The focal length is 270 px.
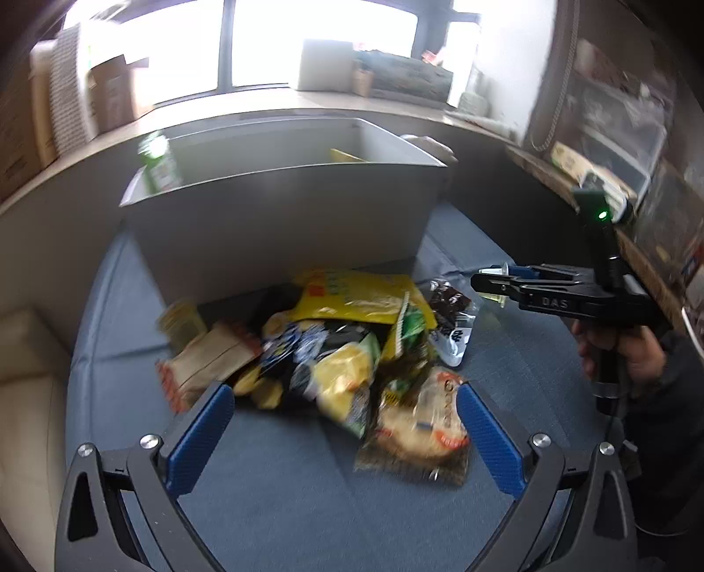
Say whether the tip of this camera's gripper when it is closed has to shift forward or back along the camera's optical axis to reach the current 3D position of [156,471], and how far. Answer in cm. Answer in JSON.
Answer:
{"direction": "back", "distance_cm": 8.2}

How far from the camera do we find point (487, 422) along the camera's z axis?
3.14 inches

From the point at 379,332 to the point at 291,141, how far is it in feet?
0.991

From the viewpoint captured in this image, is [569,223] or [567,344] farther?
[569,223]

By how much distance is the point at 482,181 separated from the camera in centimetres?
58.5

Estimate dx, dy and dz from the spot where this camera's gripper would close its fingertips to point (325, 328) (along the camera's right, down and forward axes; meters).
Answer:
(-0.016, -0.017, 0.069)

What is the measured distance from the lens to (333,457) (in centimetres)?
16.6

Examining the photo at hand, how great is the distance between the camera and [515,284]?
202 mm

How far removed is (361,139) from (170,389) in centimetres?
39.9

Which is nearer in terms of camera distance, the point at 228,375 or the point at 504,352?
the point at 228,375

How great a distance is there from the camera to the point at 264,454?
0.527 ft

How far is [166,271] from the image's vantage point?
19.1 cm

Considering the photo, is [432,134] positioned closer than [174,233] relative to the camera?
No

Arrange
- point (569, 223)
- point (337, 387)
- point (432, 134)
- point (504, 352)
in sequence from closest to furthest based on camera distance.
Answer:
point (337, 387) → point (504, 352) → point (432, 134) → point (569, 223)

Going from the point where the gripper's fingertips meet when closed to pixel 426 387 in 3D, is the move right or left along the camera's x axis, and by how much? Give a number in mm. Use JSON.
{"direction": "right", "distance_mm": 59}

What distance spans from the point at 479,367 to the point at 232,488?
0.228 m

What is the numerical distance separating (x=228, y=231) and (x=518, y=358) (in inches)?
11.71

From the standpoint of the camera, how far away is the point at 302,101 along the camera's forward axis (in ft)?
1.348

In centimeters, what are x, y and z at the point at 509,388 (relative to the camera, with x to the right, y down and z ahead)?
(15.2, 7.9, 21.3)

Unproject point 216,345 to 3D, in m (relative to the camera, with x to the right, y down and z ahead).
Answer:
(-0.101, 0.031, 0.189)

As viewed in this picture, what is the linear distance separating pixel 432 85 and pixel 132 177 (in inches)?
33.28

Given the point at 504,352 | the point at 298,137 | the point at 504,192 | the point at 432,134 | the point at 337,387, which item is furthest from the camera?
the point at 504,192

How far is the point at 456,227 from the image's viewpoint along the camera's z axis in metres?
0.387

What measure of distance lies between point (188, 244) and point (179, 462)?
0.575ft

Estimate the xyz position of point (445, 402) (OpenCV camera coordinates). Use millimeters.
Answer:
(72, 73, 183)

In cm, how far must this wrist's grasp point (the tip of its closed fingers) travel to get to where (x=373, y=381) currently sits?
6.7

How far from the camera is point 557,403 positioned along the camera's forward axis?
20.3 cm
